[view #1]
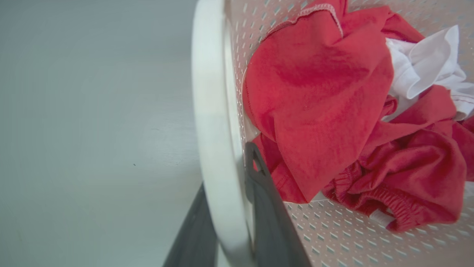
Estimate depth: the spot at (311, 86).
Roughly 5.2 inches from the viewpoint.
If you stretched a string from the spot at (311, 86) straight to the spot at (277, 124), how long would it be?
It's about 1.4 inches.
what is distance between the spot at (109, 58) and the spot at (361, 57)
Just about 9.5 inches.
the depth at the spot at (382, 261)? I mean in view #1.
Roughly 4.9 inches from the viewpoint.
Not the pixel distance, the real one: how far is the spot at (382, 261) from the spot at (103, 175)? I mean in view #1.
roughly 10.5 inches
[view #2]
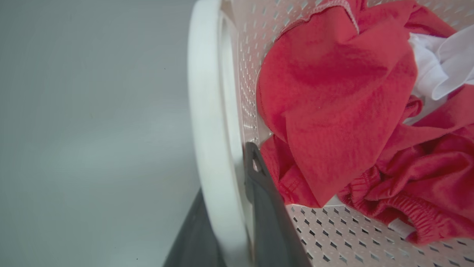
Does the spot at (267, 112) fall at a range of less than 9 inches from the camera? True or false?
true
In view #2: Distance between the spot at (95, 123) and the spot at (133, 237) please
It's about 5.0 inches.
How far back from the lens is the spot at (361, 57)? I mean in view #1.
I'd estimate 4.5 inches.
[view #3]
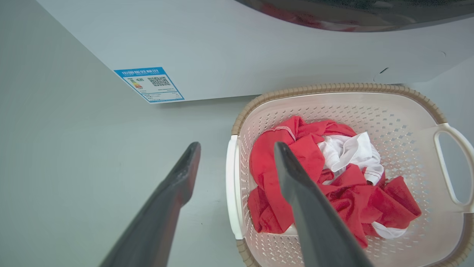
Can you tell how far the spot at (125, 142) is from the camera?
Roughly 13.5 inches from the viewpoint.
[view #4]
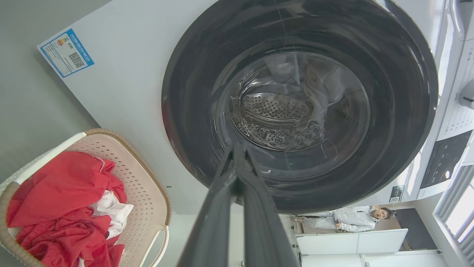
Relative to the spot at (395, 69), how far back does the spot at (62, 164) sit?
Around 3.5 inches, I think.
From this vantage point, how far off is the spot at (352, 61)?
10.9 inches, roughly.
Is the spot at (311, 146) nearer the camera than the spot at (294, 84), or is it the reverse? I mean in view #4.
The spot at (294, 84) is the nearer one.
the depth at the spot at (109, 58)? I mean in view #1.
The spot at (109, 58) sits about 8.1 inches away.
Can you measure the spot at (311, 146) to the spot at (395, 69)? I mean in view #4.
It comes to 7.7 inches.
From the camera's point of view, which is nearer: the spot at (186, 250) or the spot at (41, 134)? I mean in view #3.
I'd say the spot at (186, 250).
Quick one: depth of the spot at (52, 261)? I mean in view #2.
Around 7.1 inches.
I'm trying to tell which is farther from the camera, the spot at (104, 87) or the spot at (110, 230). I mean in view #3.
It's the spot at (104, 87).
